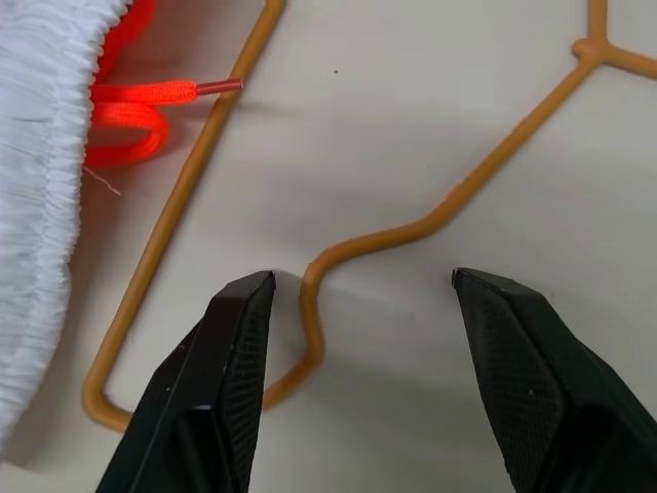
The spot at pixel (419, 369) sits 10 cm from the camera.
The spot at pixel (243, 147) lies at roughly 11 cm from the camera.
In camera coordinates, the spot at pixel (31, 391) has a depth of 9 cm.
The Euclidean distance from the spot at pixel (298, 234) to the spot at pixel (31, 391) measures 7 cm.
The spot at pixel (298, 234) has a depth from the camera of 11 cm.
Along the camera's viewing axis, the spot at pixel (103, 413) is 10 cm out.
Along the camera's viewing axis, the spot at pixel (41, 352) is 9 cm out.
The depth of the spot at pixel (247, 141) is 11 cm.
